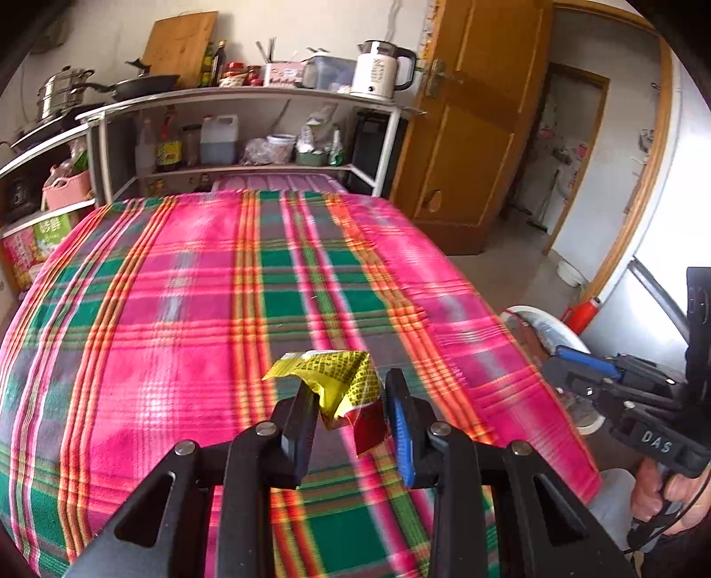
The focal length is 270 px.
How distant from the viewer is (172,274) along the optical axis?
0.775 feet

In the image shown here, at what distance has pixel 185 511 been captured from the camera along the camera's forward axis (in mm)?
43

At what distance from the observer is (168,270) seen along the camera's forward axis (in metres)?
0.240

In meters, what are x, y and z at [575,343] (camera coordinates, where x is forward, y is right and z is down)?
(0.364, 0.399, 0.067)

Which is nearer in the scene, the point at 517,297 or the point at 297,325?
the point at 297,325

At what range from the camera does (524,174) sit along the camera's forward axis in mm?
2351

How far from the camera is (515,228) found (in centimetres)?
242.8

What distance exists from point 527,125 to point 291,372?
1.701 metres

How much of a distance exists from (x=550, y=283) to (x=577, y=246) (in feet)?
2.034

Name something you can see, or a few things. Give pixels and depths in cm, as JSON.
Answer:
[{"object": "plaid tablecloth", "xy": [200, 275], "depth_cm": 24.5}]

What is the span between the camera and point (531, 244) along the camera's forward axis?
221.0cm

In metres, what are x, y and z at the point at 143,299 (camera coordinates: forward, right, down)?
(0.204, -0.196, -0.006)

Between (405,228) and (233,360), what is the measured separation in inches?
12.80

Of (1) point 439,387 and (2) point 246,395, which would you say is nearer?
(2) point 246,395

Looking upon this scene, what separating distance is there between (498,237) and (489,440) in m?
2.313

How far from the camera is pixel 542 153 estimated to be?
2279 mm

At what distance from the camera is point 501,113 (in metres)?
0.942
